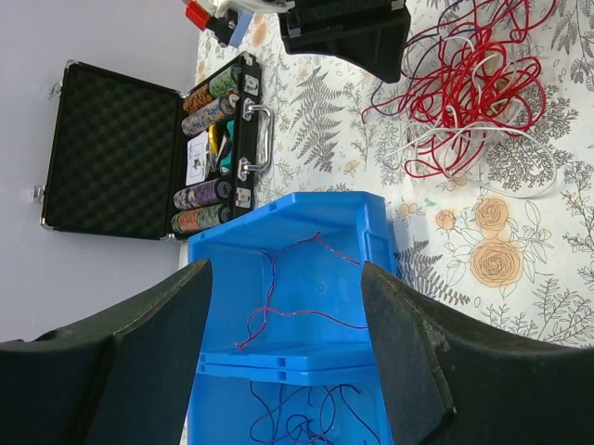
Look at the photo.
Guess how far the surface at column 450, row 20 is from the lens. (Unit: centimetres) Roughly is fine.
It's about 36 centimetres away.
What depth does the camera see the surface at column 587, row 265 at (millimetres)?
It's roughly 254 millimetres from the lens.
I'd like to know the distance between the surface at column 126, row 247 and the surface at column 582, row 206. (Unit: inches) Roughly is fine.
I get 27 inches.
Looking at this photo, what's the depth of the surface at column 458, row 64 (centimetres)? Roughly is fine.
I'd estimate 34 centimetres.
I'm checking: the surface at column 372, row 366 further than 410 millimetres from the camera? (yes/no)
No.
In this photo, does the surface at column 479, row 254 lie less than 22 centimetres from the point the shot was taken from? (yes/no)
No.
